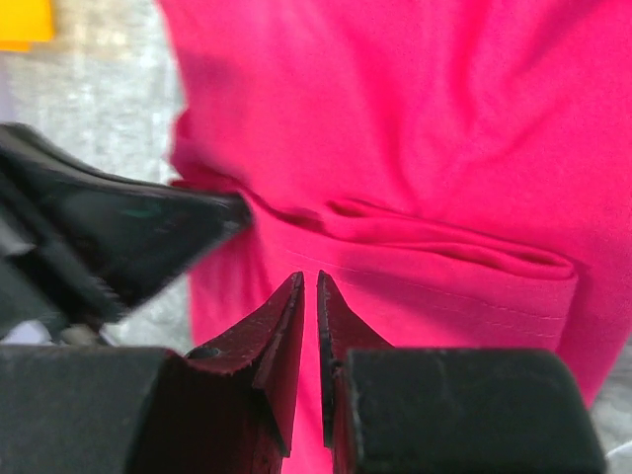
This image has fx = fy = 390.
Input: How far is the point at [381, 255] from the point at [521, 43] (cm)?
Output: 8.5 cm
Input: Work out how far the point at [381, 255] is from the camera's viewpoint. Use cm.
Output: 15.6 cm
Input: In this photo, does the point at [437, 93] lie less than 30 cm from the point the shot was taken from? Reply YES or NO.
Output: YES
